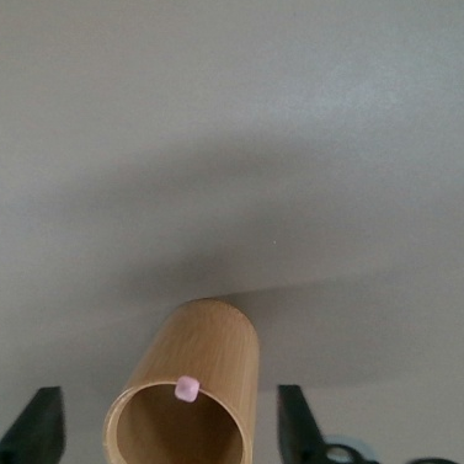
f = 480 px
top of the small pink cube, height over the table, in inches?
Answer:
5.1 inches
